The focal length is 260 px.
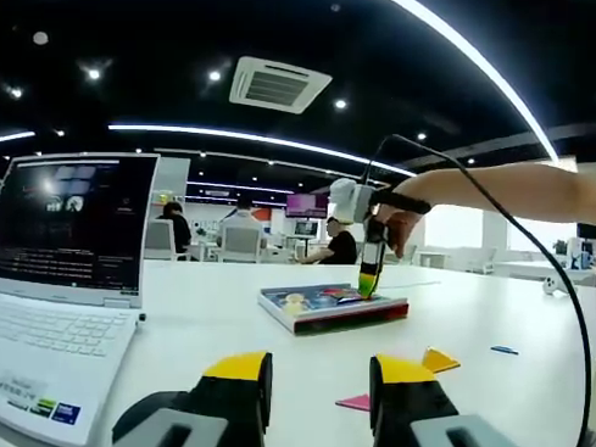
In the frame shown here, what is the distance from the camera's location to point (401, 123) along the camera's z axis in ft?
9.99

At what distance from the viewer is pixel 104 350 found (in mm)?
151

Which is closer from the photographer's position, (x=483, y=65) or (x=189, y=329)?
(x=189, y=329)

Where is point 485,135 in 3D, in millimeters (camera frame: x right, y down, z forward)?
(2692, -1299, 2842)

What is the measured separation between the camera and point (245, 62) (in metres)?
1.97

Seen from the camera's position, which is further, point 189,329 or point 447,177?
point 447,177

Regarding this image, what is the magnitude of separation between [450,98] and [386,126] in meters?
1.00

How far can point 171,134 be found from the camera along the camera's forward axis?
3526mm

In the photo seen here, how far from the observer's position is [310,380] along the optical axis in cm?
18.2

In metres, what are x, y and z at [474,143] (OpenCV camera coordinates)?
(2.668, -1.251, 3.111)

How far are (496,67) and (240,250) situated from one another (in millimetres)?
2859

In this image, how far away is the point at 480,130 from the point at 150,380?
400.0 centimetres

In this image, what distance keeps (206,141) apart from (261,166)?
112.6 cm

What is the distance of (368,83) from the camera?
239.9 centimetres

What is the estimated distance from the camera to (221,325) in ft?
0.93

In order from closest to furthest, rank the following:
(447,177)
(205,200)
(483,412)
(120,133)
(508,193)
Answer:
(483,412)
(508,193)
(447,177)
(120,133)
(205,200)

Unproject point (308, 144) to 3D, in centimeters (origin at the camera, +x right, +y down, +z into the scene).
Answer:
(16.4, -122.8, 387.2)

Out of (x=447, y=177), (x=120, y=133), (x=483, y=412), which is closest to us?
(x=483, y=412)

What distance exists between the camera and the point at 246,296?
0.42 meters

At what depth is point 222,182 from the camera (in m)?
4.59

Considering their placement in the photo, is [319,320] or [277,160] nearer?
[319,320]

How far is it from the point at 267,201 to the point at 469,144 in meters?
3.55

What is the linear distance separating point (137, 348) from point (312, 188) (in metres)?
4.67
